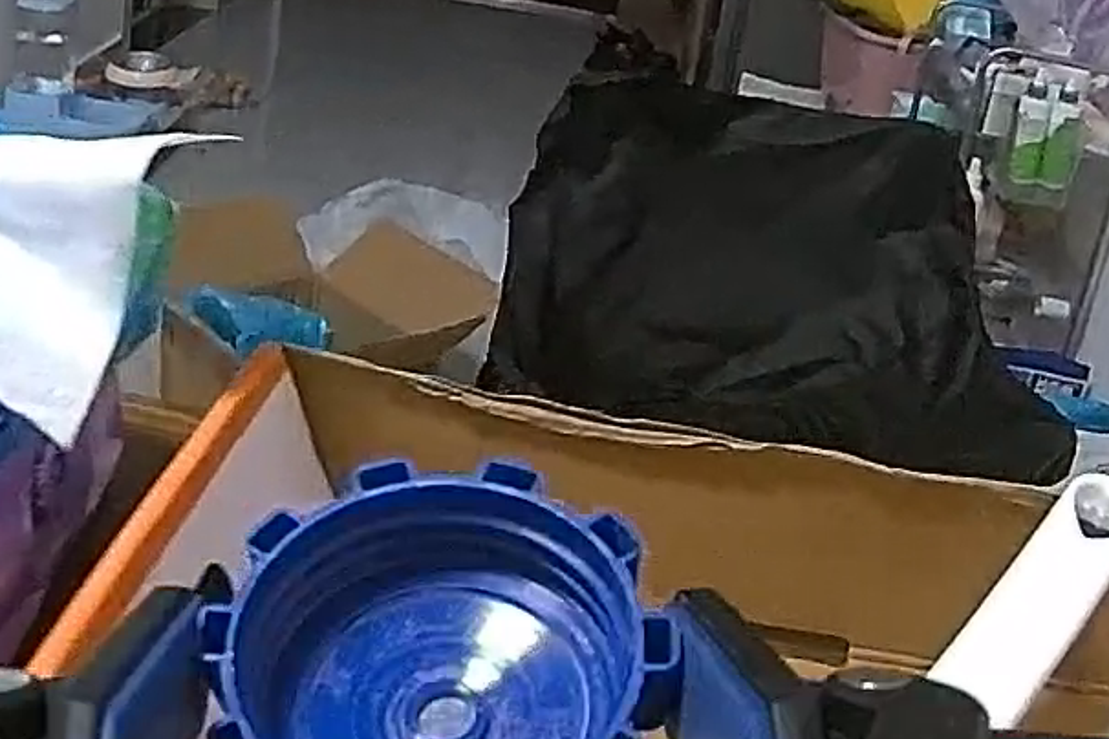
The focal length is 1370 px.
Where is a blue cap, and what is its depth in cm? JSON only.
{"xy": [441, 670], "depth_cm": 15.6}
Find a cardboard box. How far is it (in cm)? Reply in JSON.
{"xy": [401, 299], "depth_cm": 184.1}
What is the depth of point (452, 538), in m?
0.162
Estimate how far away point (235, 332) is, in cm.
173.0
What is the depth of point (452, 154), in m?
3.167
